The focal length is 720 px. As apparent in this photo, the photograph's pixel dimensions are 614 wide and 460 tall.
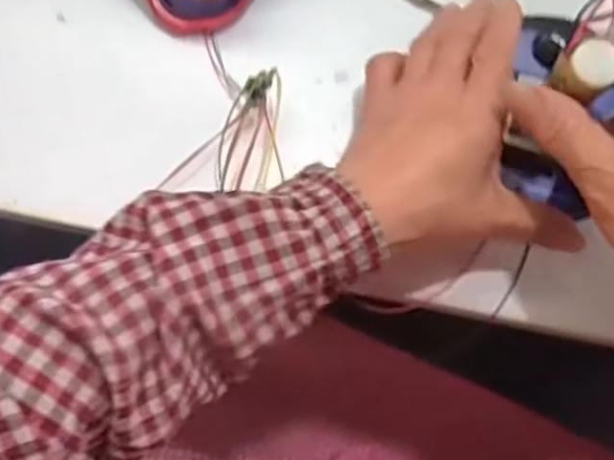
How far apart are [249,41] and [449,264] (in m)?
0.168

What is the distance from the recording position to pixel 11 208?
372 mm

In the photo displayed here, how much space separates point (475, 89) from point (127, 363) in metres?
0.204

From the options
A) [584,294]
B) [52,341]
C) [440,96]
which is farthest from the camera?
[584,294]

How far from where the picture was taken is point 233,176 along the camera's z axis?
38.1cm

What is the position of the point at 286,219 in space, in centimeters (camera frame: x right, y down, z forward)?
(-0.9, -0.5, 30.6)

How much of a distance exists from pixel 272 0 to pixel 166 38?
0.068 m

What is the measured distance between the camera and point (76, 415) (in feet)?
0.875

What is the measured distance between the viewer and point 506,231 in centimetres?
36.1

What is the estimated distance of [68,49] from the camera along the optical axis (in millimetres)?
398

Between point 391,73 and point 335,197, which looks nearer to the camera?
point 335,197

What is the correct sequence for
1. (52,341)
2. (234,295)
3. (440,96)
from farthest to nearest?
(440,96) → (234,295) → (52,341)

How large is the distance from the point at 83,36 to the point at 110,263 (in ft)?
0.574

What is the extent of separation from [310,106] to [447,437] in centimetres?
32.2

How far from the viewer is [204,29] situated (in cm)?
40.6

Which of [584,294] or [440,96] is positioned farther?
[584,294]

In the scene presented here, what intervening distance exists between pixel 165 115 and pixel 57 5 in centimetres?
9.6

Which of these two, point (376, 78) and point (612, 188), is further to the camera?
point (376, 78)

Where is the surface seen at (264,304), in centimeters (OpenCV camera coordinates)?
(-1.8, 3.0, 29.7)

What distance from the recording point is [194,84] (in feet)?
1.318

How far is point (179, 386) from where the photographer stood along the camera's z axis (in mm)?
283

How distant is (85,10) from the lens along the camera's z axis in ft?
1.327

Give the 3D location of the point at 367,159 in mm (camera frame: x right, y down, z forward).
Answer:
(27, -32, 330)
